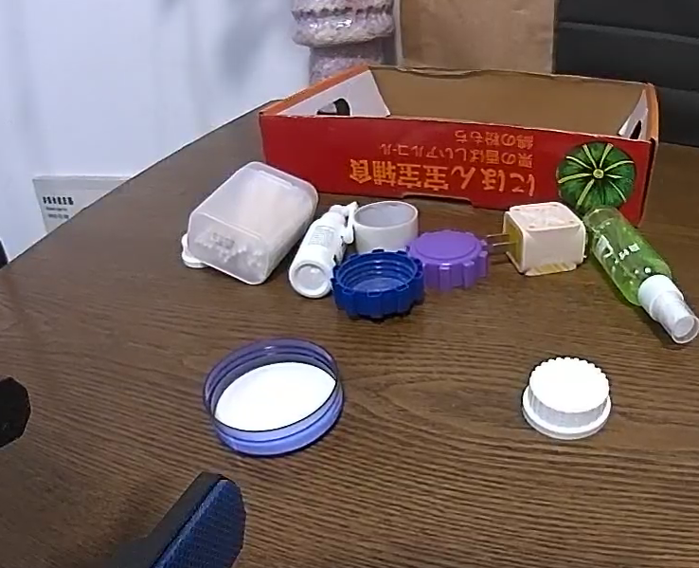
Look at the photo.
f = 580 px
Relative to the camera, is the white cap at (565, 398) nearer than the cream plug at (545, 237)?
yes
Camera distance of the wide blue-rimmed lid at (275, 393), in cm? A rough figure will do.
~28 cm
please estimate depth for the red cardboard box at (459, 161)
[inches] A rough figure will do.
~17 in
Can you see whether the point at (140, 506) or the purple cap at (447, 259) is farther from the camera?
the purple cap at (447, 259)
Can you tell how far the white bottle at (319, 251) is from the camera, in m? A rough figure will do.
~0.35 m
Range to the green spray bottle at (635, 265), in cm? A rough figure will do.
~30 cm
